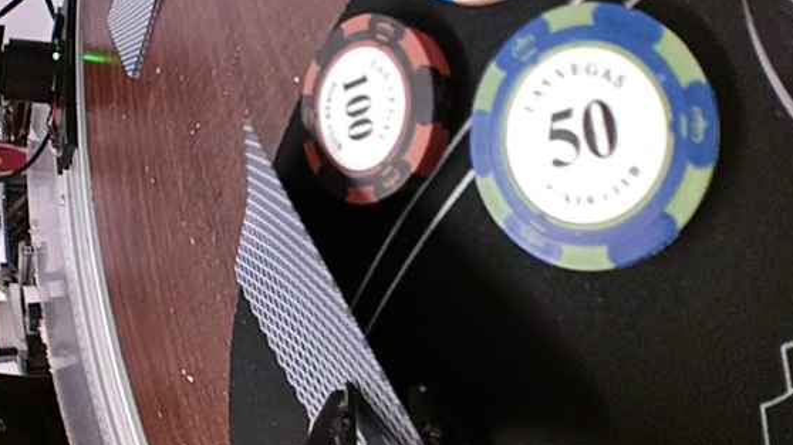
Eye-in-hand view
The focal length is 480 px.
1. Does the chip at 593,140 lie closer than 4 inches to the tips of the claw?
Yes
